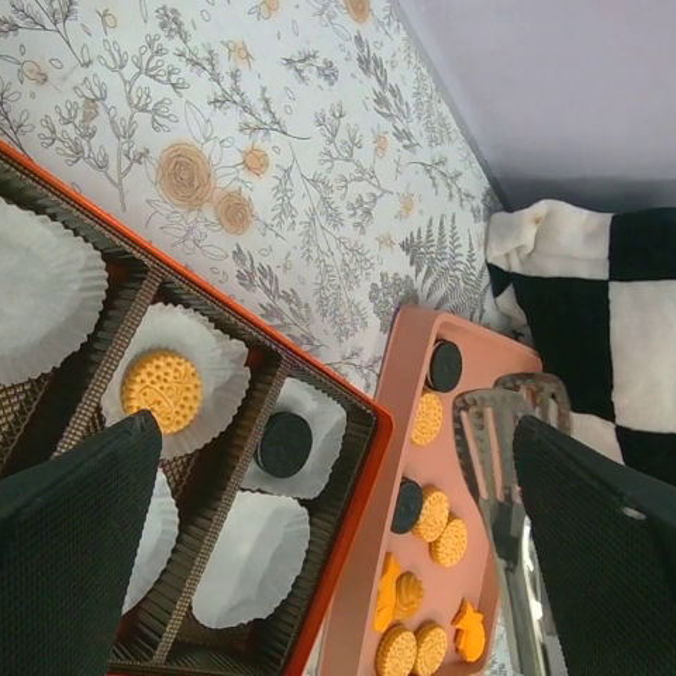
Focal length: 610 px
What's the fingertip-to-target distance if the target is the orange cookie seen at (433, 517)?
Distance is 42.3 cm.
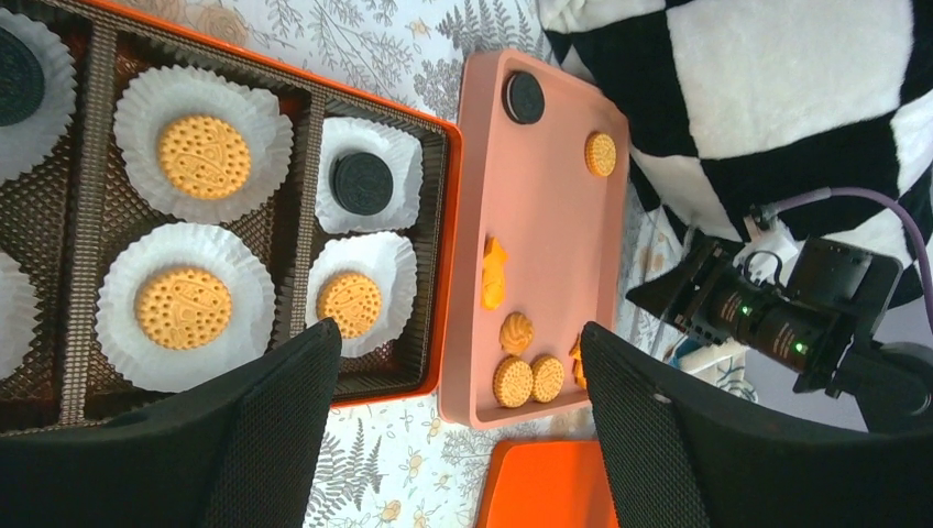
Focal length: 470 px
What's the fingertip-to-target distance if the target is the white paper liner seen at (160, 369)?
Distance is 21.0 cm.
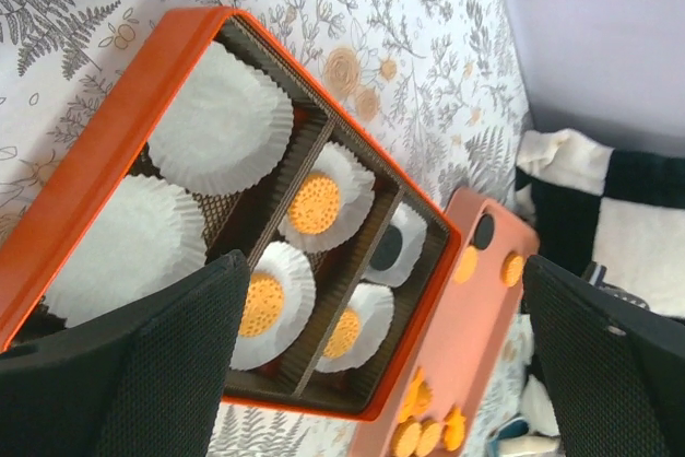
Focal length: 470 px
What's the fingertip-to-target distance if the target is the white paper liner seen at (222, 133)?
Distance is 19.8 cm.
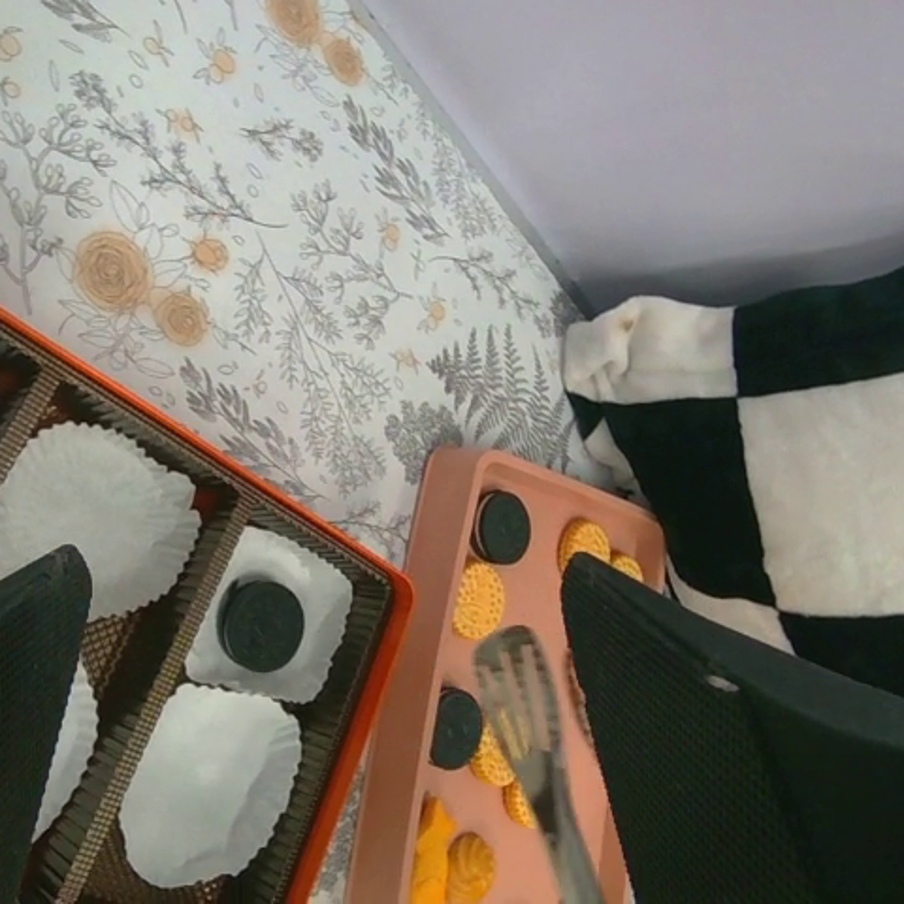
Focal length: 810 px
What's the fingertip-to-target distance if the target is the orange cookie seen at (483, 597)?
Distance is 35.8 cm.
